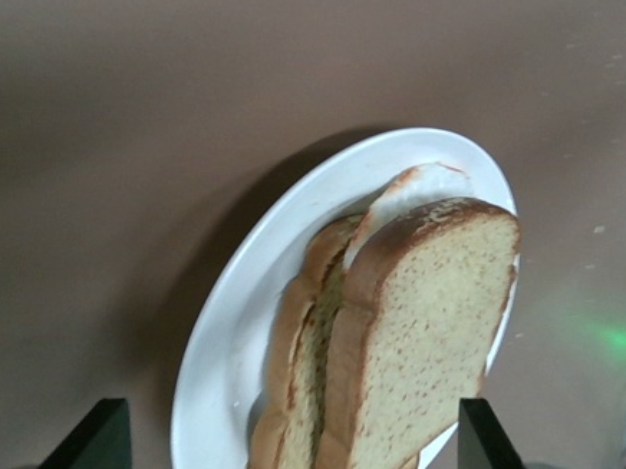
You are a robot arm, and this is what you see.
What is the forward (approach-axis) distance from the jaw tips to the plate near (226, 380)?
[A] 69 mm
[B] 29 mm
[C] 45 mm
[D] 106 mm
A
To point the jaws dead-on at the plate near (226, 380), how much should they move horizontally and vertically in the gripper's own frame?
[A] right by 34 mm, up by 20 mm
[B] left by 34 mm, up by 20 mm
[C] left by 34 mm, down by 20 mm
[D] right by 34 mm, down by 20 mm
C
